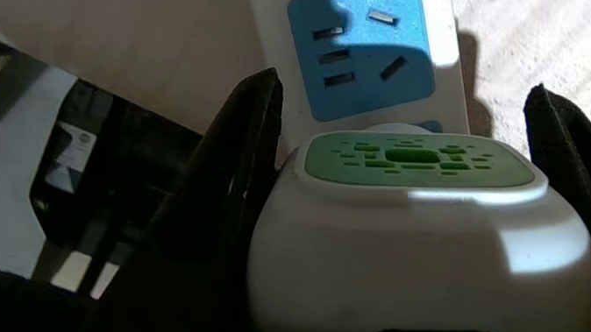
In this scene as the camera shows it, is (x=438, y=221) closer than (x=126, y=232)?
Yes

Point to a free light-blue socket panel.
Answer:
(360, 44)

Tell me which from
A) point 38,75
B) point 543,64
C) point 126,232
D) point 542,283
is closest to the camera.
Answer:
point 542,283

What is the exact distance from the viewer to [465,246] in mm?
69

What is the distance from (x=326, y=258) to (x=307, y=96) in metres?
0.081

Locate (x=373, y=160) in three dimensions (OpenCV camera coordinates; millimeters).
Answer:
(12, -1, 88)

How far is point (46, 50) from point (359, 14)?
4.60 inches

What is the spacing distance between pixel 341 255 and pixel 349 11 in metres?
0.087

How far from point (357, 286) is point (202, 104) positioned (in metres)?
0.149

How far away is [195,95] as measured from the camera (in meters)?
0.206

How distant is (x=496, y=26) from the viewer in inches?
7.40

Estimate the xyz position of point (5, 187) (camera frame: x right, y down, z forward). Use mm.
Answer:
(-369, 25, 767)

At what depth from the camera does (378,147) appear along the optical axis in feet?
0.310

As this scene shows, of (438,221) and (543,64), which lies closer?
(438,221)

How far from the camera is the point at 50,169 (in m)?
0.785

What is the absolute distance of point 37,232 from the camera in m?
0.828

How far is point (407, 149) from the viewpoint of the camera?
0.304ft

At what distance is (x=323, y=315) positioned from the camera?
0.228ft
